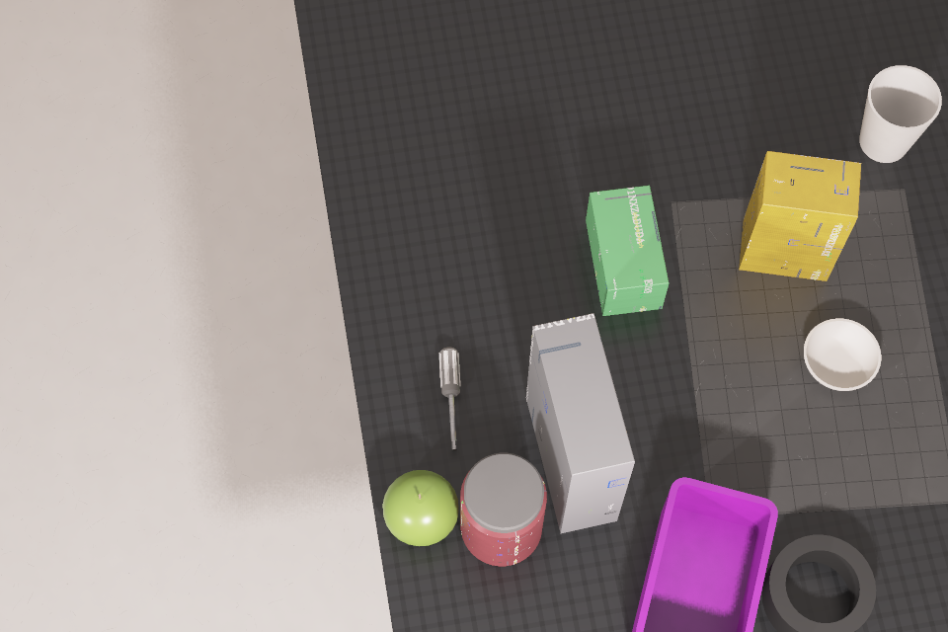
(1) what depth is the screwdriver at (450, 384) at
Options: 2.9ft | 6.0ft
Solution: 6.0ft
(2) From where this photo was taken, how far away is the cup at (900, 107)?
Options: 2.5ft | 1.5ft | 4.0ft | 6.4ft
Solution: 6.4ft
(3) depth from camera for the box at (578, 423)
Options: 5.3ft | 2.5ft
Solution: 5.3ft
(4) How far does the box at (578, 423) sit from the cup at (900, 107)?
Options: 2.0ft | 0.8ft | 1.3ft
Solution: 2.0ft
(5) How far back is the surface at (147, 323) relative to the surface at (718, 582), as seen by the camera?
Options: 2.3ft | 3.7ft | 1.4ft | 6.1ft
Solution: 3.7ft
